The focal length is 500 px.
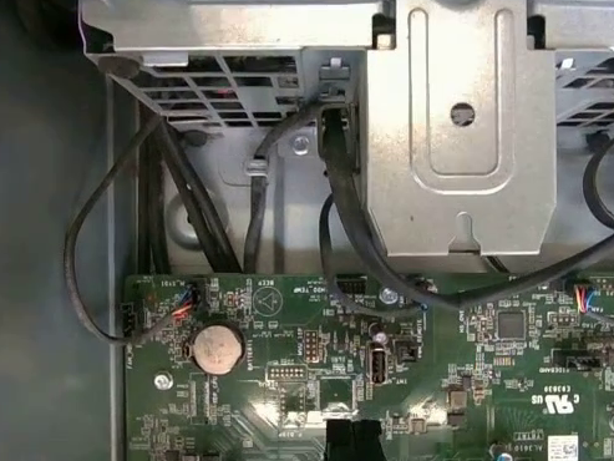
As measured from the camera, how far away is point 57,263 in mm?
162

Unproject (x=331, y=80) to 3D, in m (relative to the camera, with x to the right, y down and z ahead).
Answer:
(0.007, -0.044, 0.147)

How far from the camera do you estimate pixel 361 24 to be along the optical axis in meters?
0.127

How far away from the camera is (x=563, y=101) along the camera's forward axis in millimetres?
173

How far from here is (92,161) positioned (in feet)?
0.616

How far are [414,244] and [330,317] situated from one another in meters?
0.089

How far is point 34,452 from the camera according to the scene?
146 mm

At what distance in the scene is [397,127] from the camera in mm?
125

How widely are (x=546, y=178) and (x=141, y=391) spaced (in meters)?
0.174

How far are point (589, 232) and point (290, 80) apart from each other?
6.03 inches

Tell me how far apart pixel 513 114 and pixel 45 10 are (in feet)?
0.423

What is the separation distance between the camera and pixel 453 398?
200 millimetres

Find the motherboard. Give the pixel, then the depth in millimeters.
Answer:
(527,356), 203 millimeters

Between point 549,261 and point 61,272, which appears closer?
point 61,272

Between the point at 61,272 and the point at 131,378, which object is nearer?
the point at 61,272

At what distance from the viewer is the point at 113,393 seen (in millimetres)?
200

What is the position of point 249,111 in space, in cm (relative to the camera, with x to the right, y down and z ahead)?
(-2.2, -4.5, 18.9)

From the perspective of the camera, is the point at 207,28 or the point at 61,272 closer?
the point at 207,28
